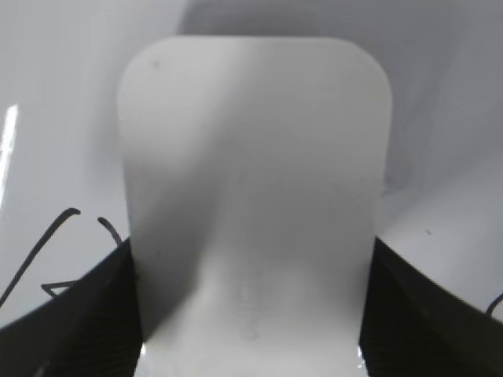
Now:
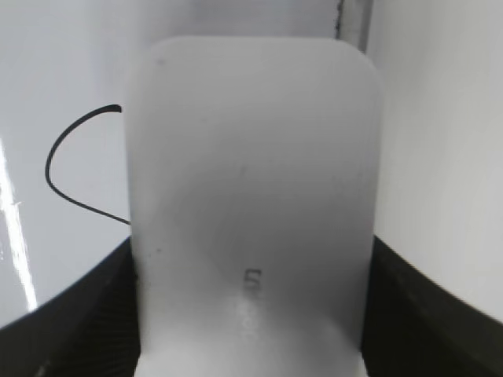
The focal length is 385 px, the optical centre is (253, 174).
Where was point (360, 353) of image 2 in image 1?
moved
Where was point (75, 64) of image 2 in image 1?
out of view
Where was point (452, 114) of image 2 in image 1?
out of view
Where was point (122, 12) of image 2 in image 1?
out of view
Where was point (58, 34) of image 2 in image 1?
out of view
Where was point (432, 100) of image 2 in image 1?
out of view
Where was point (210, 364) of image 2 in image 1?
out of view
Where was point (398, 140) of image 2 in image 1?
out of view
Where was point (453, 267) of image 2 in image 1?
out of view
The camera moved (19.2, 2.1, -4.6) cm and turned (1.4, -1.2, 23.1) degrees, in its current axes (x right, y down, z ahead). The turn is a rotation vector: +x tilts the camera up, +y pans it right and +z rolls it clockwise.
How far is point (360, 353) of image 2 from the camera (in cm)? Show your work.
Match in image 1: it moved, so can't triangulate
Estimated depth ≈ 10.5 cm
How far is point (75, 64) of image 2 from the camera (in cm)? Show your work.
Match in image 1: out of view, so can't triangulate
Estimated depth ≈ 19.0 cm
